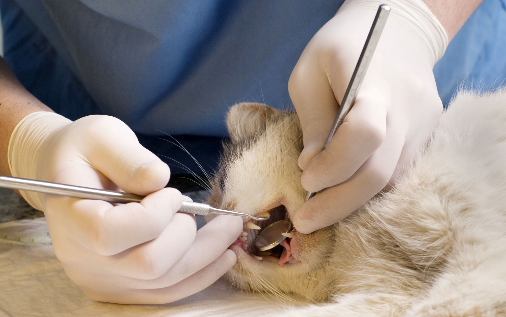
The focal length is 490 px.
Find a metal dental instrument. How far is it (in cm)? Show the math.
Location: (345, 105)
Edge pixels: (264, 250), (388, 6)
Size in the image = sqrt((388 - 264)**2 + (250 - 6)**2) = 274 px
Actual size ~ 14.1 cm
Depth = focal length * actual size / size in the image = 490 * 14.1 / 274 = 25.2 cm
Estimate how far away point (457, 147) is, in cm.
28.6
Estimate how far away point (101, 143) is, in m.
0.272
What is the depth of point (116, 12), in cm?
37.0
